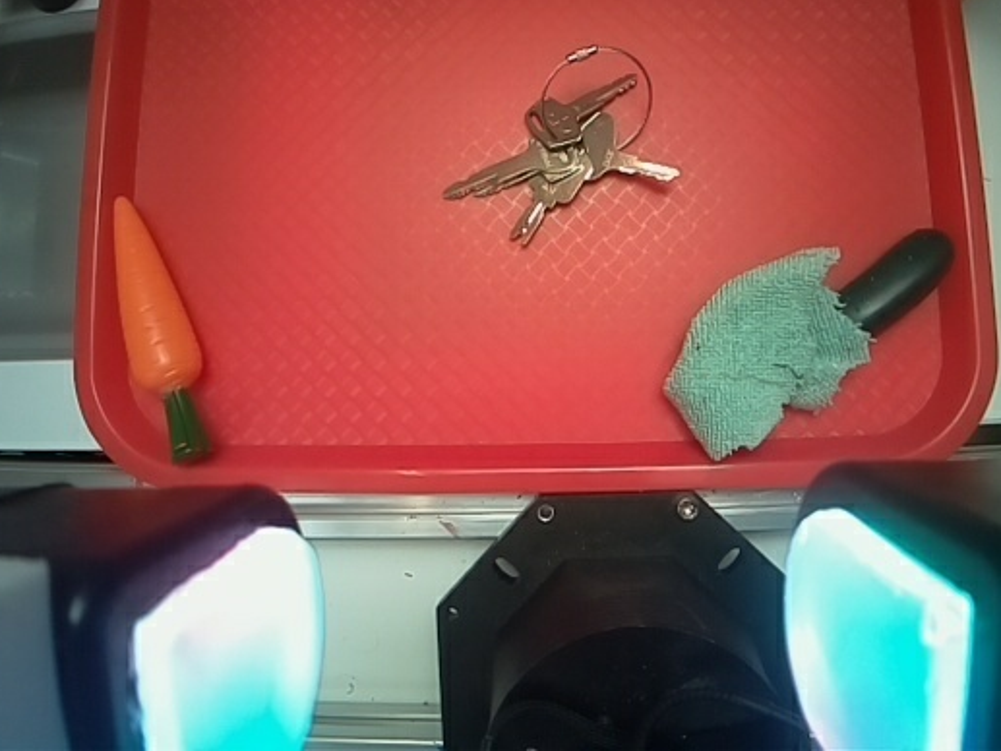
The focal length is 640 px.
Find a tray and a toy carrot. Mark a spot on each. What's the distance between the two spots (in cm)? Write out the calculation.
Tray: at (519, 461), depth: about 28.0 cm
Toy carrot: at (153, 324), depth: about 28.4 cm
Gap in the image plane: about 17.7 cm
Depth gap = 28.4 - 28.0 = 0.4 cm
Total distance = sqrt(gap in the image plane^2 + depth gap^2) = sqrt(17.7^2 + 0.4^2) = 17.7 cm
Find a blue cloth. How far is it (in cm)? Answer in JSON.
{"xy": [763, 355], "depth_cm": 27.8}
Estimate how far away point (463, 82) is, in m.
0.30
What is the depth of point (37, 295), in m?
0.32
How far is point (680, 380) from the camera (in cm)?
27.9
